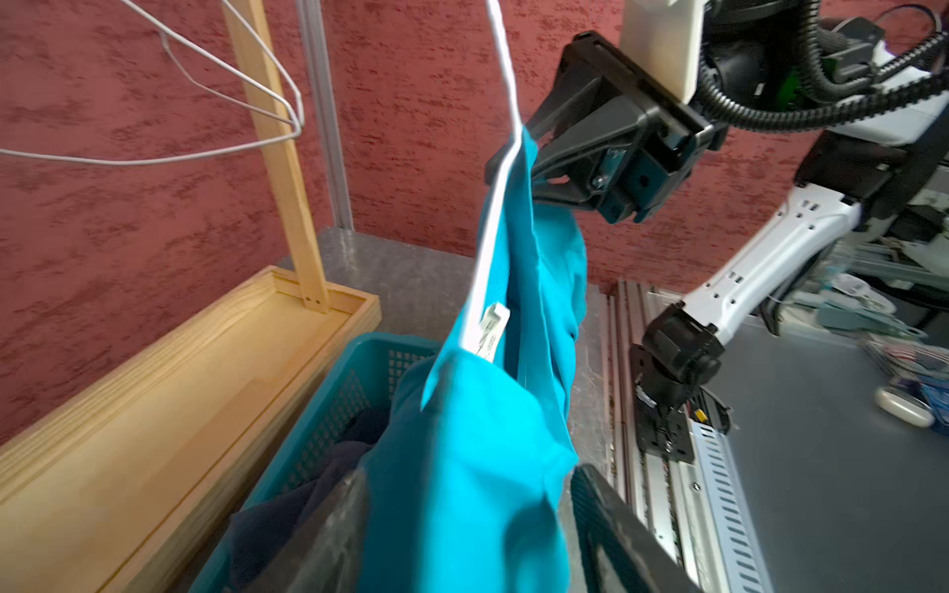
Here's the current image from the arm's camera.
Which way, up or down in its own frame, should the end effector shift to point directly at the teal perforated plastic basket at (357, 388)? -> Move down.
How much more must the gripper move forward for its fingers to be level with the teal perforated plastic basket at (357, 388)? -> That'd be 27.1cm.
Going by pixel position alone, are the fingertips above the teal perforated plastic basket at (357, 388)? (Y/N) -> N.
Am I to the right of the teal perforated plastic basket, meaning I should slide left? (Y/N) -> Y.
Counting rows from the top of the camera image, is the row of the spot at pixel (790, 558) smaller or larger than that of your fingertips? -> The row number is larger for the spot at pixel (790, 558).
